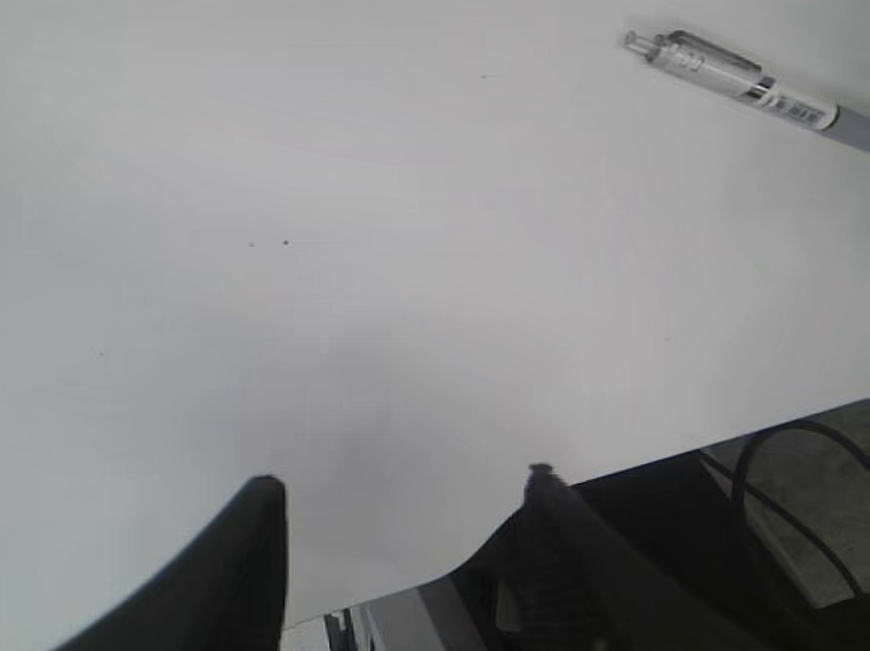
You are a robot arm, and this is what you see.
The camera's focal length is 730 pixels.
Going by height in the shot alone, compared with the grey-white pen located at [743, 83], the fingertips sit lower.
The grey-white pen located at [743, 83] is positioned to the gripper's right.
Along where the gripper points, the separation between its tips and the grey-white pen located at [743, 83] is 214mm.
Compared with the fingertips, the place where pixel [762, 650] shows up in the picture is lower.
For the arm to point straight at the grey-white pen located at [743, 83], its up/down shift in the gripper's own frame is 60mm up.
